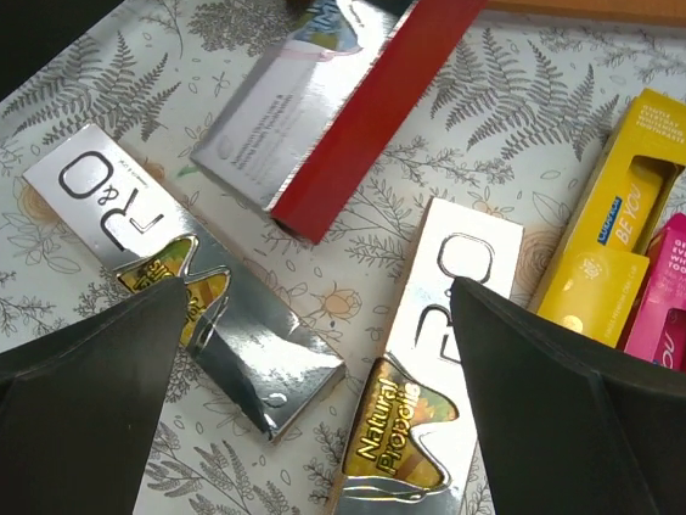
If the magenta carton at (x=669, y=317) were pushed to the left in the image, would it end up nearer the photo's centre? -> Yes.
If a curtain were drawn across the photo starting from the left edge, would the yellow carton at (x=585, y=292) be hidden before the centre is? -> No.
